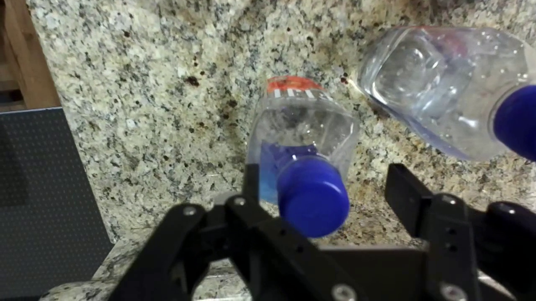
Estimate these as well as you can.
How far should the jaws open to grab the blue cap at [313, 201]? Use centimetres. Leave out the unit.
2.9
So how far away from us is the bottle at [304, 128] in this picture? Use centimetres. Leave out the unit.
16.5
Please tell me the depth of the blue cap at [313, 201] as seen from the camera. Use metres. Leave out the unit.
0.126
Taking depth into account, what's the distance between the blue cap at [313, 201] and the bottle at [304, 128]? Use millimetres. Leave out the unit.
52
